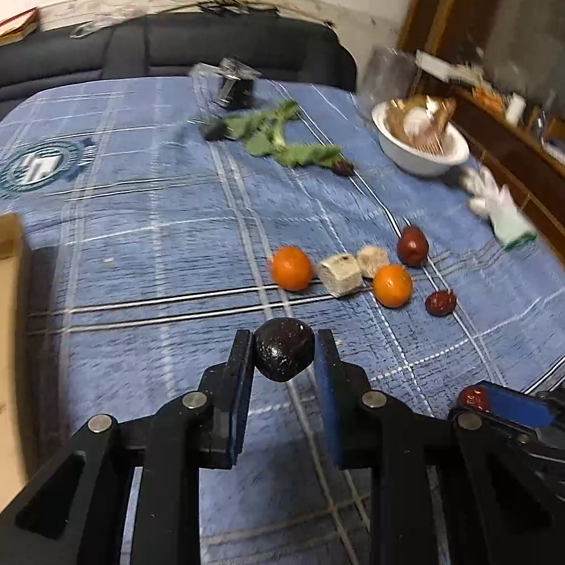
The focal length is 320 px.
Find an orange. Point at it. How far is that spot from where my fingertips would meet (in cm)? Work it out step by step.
Where the fingertips would meet: pixel (283, 338), depth ≈ 13.1 cm
Orange: pixel (393, 282), depth ≈ 22.4 cm
Forward = object depth − fingertip depth = 22.4 − 13.1 = 9.3 cm
Right of the fingertips ≈ 8.1 cm
Down from the fingertips ≈ -1.5 cm
Straight-line distance = √(forward² + right² + down²) = √(9.3² + 8.1² + (-1.5)²) = 12.4 cm
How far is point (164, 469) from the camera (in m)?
0.052
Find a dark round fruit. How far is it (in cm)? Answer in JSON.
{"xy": [284, 342], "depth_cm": 11.1}
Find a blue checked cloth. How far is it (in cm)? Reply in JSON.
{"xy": [153, 229], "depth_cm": 24.8}
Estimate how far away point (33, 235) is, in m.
0.216
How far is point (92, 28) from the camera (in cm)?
84.6
